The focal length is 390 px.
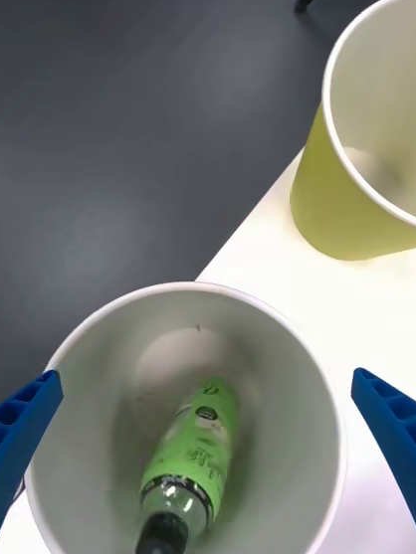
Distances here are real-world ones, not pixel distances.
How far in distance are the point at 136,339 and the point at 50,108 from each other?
399 mm

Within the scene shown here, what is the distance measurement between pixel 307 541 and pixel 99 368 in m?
0.211

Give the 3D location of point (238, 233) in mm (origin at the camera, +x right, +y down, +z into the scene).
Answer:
(40, -58, 512)

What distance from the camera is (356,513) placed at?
45.7 centimetres

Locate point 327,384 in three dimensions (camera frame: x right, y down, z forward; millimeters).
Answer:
(79, 70, 257)

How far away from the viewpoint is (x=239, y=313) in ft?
1.045

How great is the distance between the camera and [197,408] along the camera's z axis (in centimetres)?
35.5

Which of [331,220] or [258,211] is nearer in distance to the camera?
[331,220]

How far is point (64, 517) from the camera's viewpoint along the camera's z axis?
26.0 cm

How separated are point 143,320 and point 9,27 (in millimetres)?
575

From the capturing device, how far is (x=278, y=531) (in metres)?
0.278

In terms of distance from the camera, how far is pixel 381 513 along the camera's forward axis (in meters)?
0.458

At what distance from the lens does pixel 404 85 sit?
393 millimetres

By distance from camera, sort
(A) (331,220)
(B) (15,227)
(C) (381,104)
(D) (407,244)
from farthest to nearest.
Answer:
(B) (15,227), (C) (381,104), (A) (331,220), (D) (407,244)

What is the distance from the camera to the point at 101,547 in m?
0.270

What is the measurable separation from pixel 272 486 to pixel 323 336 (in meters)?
0.214

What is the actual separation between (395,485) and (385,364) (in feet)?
0.461

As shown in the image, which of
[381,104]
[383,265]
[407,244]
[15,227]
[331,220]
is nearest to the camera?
[407,244]

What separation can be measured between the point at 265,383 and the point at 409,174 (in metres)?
0.316

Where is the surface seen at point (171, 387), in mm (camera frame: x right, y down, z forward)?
(-44, 134, 479)

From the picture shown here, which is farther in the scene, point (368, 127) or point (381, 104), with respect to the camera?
point (368, 127)

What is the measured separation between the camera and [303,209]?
17.58 inches

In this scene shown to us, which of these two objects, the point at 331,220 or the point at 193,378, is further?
the point at 193,378
